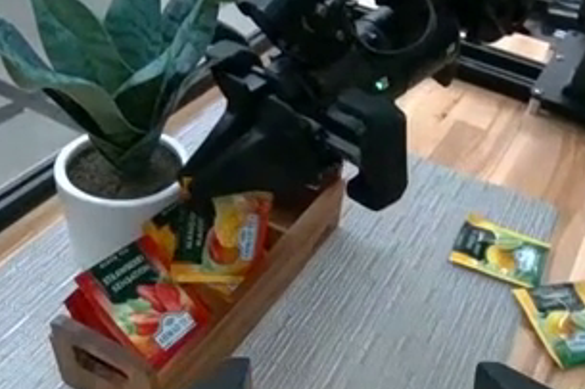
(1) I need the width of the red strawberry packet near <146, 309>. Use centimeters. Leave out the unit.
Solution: 6.8
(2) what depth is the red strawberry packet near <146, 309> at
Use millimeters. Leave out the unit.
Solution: 373
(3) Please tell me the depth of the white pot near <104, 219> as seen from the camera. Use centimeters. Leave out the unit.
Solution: 41.8
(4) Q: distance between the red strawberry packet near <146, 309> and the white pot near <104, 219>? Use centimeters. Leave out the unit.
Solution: 8.5
